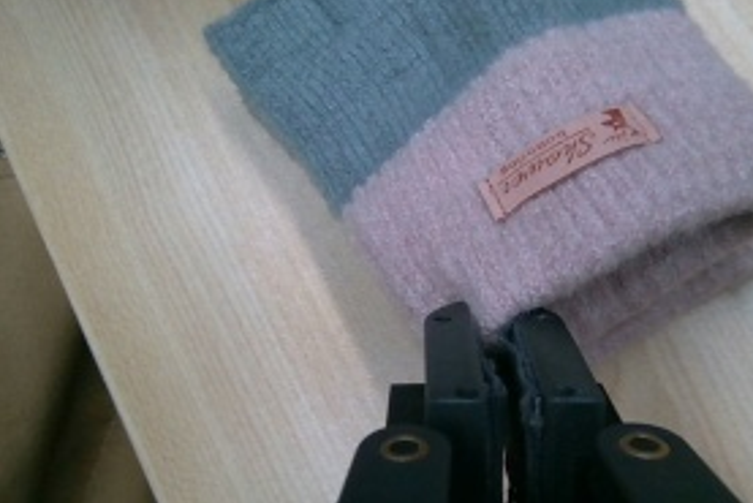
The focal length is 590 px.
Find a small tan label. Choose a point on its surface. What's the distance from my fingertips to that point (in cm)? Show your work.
Where the fingertips would meet: at (486, 344), depth ≈ 11.2 cm
Small tan label: at (615, 129), depth ≈ 11.9 cm
Ahead = object depth - fingertip depth = 11.9 - 11.2 = 0.7 cm
Right of the fingertips ≈ 2.7 cm
Down from the fingertips ≈ -4.3 cm
Total distance = √(ahead² + right² + down²) = √(0.7² + 2.7² + (-4.3)²) = 5.1 cm
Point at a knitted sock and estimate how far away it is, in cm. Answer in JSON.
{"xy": [430, 99], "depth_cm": 14.0}
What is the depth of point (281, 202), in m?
0.163
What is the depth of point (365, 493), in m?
0.061
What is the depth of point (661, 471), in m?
0.065
